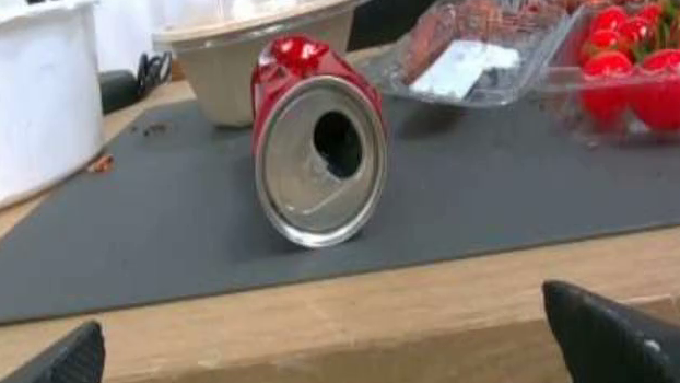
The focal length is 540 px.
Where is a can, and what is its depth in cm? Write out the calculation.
Position in the image: (318, 138)
Edge pixels: (252, 144), (385, 138)
Apparent size = sqrt((385 - 252)**2 + (144 - 138)**2) = 133 px
Physical size ~ 5.3 cm
Depth = focal length * physical size / apparent size = 540 * 5.3 / 133 = 21.5 cm
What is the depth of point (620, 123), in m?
0.259
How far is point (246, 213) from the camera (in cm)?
27.6
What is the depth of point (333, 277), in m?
0.207
